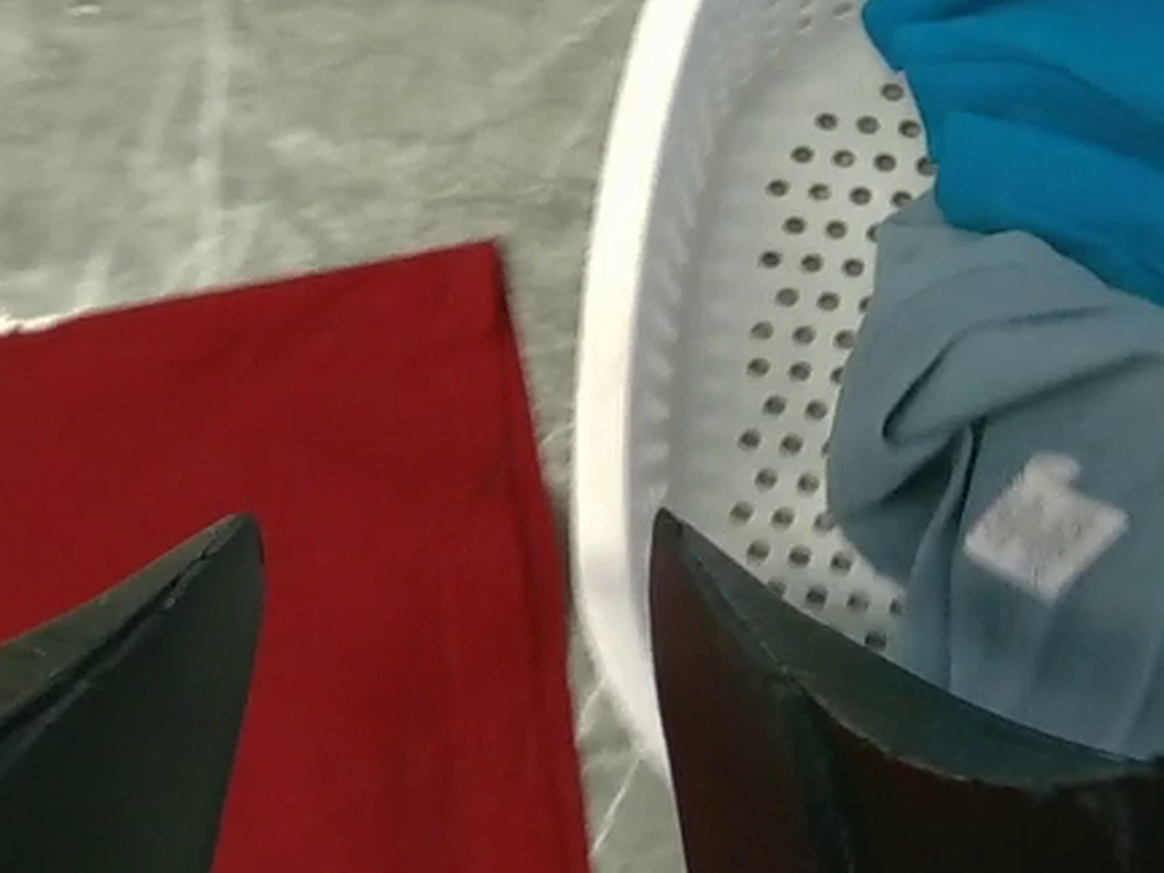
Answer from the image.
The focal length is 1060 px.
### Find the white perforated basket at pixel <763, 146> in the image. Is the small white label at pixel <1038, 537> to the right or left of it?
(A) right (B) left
(A)

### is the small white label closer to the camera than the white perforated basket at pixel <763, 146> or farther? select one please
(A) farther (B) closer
(B)

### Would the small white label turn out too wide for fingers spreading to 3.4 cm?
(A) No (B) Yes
(A)

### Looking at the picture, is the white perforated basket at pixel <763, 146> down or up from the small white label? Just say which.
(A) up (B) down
(A)

